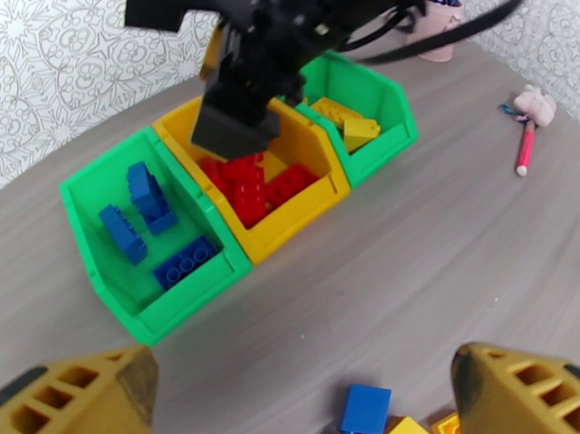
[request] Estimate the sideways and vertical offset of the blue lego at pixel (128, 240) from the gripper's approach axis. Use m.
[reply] left 0.162 m; down 0.083 m
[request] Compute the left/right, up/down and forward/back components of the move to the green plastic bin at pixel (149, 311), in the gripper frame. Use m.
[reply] left 0.121 m; down 0.105 m; forward 0.123 m
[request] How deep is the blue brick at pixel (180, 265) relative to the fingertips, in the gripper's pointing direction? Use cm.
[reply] 17.9 cm
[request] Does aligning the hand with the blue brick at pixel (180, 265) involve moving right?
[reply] no
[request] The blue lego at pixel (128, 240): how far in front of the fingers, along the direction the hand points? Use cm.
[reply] 19.2 cm
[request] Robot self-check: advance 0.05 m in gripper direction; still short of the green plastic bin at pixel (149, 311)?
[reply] yes
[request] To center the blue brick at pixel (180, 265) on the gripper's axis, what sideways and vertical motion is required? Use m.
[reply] left 0.106 m; down 0.099 m
